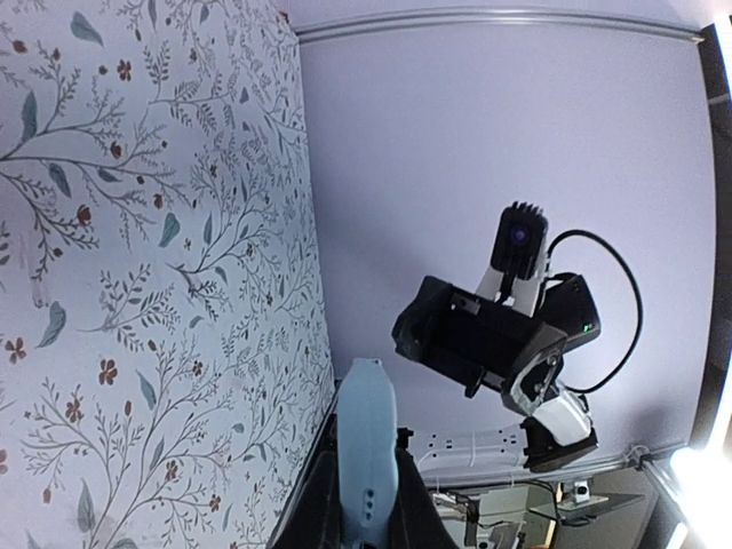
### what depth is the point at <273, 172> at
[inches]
20.1 in

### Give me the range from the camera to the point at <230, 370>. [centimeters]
35.1 cm

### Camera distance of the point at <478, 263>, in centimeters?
73.9 cm

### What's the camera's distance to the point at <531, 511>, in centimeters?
79.3 cm

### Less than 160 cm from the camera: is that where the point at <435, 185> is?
yep

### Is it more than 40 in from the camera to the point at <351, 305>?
nope

